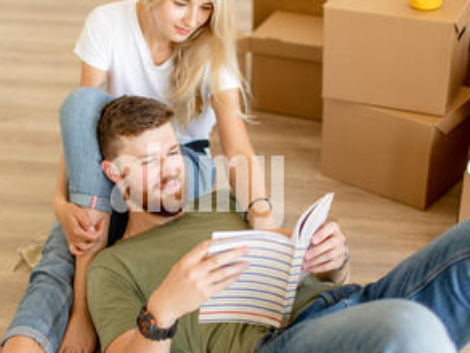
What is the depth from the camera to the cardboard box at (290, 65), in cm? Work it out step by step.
Edge pixels: (287, 11), (287, 116)
Physical size across the line of sight ≈ 30.4 cm
Size in the image = 116 - 11 = 105 px
Focal length ≈ 870 px
Depth = focal length * physical size / size in the image = 870 * 30.4 / 105 = 251.9 cm
